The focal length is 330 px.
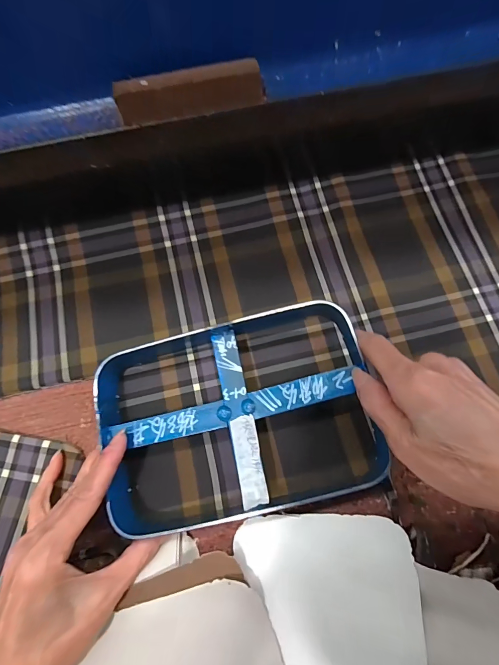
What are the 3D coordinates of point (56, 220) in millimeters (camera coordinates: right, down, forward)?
(-192, -112, 328)

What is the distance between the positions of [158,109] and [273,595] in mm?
349

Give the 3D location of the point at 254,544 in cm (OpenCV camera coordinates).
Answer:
(0.4, 16.3, 25.2)

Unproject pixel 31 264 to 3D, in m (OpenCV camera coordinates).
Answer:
(-0.216, -0.068, 0.326)

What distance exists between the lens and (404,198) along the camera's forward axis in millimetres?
339

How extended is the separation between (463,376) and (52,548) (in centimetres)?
26.4

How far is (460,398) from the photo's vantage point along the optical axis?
18.3 centimetres

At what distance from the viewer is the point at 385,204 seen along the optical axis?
337 mm

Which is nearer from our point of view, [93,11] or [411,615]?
[411,615]

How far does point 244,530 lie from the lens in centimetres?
25.9

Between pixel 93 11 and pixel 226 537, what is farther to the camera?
pixel 93 11

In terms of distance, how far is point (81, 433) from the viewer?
28.4 cm

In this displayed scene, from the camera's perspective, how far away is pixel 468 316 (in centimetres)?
30.4

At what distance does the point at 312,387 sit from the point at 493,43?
0.924 feet

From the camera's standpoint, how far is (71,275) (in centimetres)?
32.4

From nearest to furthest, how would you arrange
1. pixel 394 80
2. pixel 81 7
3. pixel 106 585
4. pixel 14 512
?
pixel 106 585, pixel 394 80, pixel 14 512, pixel 81 7

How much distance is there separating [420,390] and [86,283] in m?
0.30

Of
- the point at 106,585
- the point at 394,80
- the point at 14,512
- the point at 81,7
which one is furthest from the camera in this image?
the point at 81,7

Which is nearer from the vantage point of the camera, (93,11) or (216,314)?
(216,314)

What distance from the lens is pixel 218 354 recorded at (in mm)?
261

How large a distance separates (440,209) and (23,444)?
1.463ft

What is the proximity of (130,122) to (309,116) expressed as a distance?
13.0cm

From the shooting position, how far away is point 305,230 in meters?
0.33
